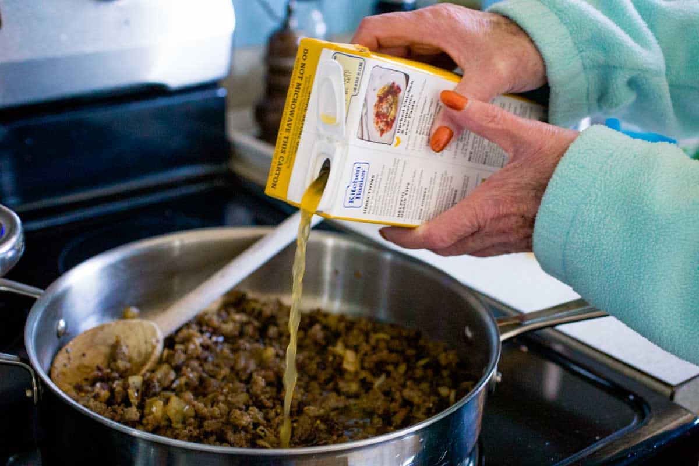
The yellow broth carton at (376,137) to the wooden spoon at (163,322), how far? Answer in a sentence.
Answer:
That's roughly 0.247 metres.
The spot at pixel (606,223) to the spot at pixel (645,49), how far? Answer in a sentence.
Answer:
That's roughly 0.172 metres.
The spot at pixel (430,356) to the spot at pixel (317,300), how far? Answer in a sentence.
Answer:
That's roughly 0.125 metres.
